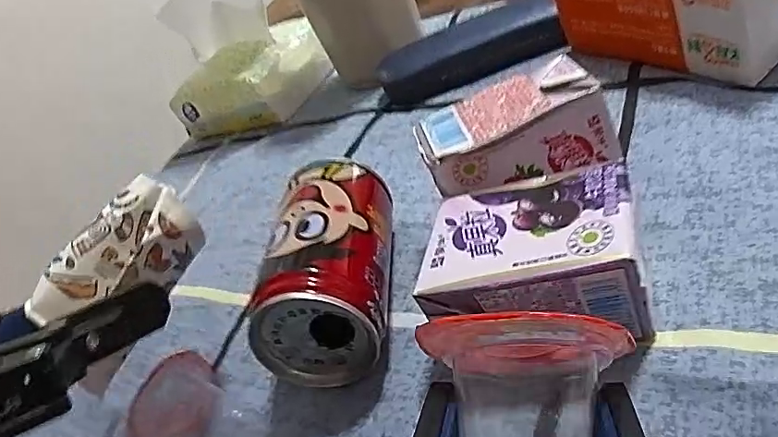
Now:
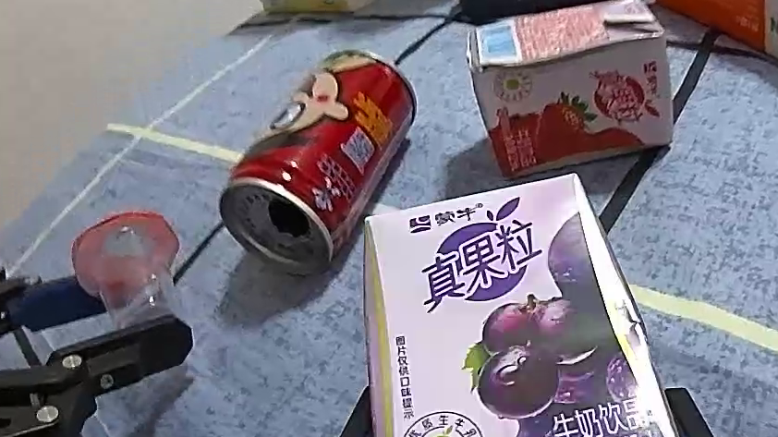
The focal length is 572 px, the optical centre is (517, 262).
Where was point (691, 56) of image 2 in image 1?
[622, 95]
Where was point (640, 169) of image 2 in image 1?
hidden
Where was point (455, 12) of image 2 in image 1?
[383, 103]
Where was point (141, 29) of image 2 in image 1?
[70, 175]
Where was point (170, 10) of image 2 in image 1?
[94, 152]
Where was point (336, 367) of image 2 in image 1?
out of view
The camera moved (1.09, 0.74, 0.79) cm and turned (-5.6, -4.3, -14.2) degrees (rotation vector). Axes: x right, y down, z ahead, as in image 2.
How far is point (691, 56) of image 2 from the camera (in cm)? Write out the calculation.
In image 1: (622, 95)
Lens distortion: too large to triangulate
Depth by eye ≈ 25.6 cm
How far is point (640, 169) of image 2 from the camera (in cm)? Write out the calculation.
In image 1: hidden, so can't triangulate
Depth by eye ≈ 21.0 cm
